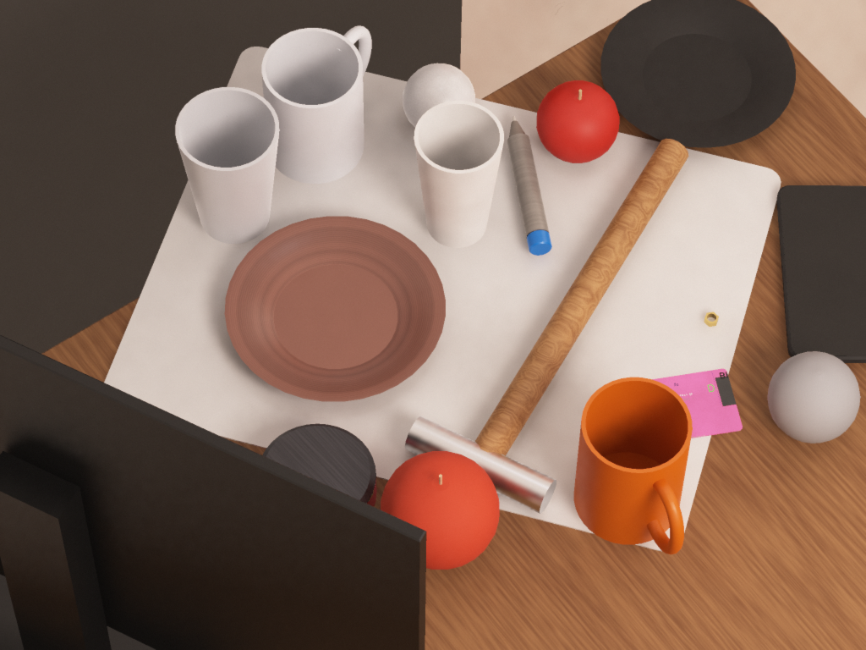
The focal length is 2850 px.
What distance separates the plate @ x=335, y=309 from the camera, in centimetres? Number only.
214
Estimate depth: the hammer @ x=555, y=344. Report lengths in centimetres. Number only.
210
Need depth of the mug @ x=633, y=441 from the camera. Report lengths in centimetres. Number only.
206
What is the distance between the camera and the surface at x=144, y=252, in centimetres? Number only.
281
Determine the distance from the hammer @ x=555, y=344 to the plate @ x=335, y=309. Report lengths in centimetres. Number only.
17
I need the actual distance from the mug @ x=633, y=441 to the surface at x=366, y=321, not the on-screen one. Report lengths in centimetres. Number only.
23
What's the distance to the surface at x=661, y=608 from the camera position, in centimetres? Number only.
202
100 centimetres — is the surface at x=366, y=321 closer than that to the camera?
No.
